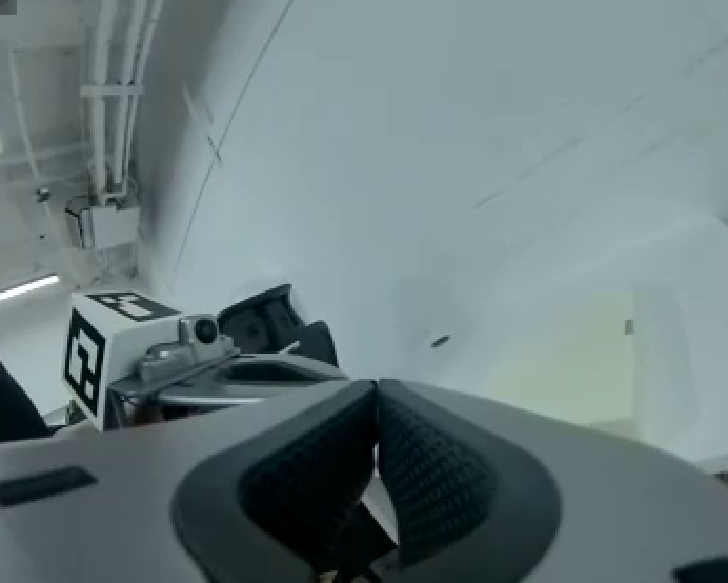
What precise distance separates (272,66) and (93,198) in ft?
8.656

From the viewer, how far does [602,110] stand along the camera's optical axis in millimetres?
521

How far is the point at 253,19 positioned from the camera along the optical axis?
110.5 centimetres

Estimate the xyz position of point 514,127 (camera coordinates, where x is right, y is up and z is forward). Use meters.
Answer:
(0.379, 0.402, 0.673)

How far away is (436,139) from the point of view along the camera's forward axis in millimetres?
826

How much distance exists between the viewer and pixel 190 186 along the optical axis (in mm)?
2093

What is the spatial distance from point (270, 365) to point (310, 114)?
115.8 centimetres

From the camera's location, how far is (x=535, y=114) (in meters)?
0.626

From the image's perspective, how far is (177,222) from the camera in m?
2.525

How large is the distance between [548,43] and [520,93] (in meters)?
0.141

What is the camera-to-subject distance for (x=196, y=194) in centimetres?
206.9

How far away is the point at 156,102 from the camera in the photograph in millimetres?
2094

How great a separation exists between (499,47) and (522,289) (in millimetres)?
658

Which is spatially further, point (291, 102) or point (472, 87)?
point (291, 102)

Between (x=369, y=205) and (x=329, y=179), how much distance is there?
215 millimetres

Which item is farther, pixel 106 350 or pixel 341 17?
pixel 341 17

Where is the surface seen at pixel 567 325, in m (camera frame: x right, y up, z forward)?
(0.411, -0.082, 0.586)

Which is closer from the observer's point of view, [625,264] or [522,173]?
[625,264]

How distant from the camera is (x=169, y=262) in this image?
3.103 m

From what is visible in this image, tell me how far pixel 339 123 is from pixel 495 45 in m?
0.601

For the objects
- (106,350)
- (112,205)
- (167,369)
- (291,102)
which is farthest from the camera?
(112,205)

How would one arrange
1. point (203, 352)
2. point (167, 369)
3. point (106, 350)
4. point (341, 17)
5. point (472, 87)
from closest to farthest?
1. point (106, 350)
2. point (167, 369)
3. point (203, 352)
4. point (472, 87)
5. point (341, 17)

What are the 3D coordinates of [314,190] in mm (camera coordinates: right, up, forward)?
(-207, 409, 1248)
